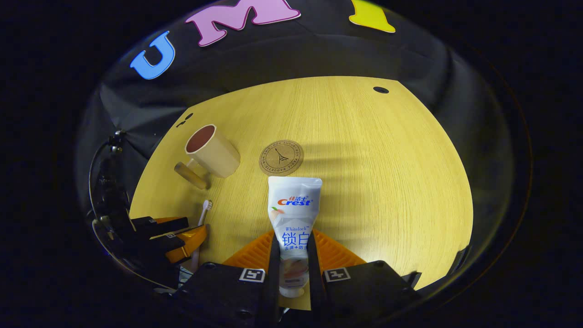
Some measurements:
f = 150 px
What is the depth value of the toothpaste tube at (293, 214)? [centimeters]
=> ~12.1 centimeters
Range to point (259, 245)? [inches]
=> ~4.1 inches
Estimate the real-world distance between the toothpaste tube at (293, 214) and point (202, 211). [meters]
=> ~0.223 meters
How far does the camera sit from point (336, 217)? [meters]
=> ~0.193 meters
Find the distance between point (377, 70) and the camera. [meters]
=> ~0.377 meters
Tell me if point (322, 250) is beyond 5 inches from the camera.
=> no
